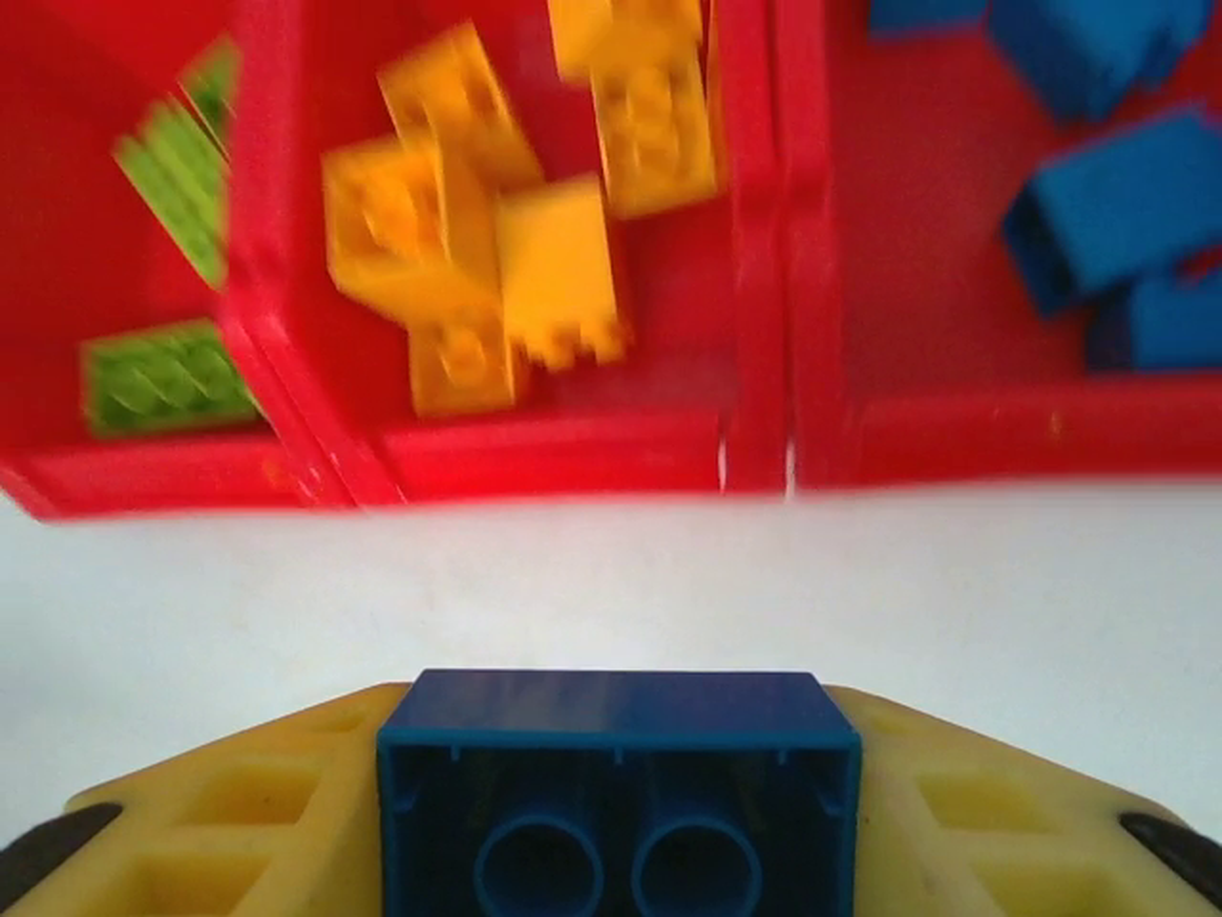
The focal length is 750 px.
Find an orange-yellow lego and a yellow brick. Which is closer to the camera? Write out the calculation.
Orange-yellow lego: pixel (596, 33), depth ~ 20.2 cm
Yellow brick: pixel (409, 209), depth ~ 18.2 cm
Depths: 18.2 < 20.2
Answer: yellow brick
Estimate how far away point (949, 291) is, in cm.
20.9
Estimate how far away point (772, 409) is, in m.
0.153
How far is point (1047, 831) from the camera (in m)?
0.062
